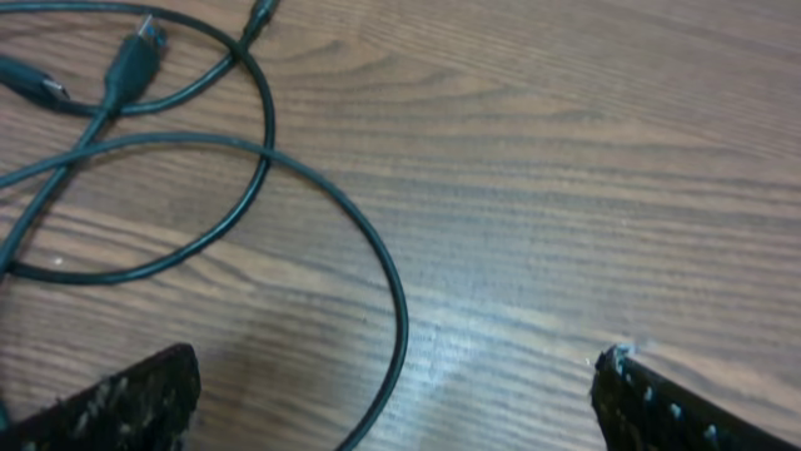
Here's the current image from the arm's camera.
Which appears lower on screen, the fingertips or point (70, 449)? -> point (70, 449)
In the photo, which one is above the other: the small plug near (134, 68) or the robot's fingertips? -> the small plug near (134, 68)
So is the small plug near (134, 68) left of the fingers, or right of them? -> left
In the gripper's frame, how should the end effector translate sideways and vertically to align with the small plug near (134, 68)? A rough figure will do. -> left 12 centimetres; up 6 centimetres
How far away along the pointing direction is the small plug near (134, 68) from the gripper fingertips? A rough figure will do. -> roughly 12 centimetres
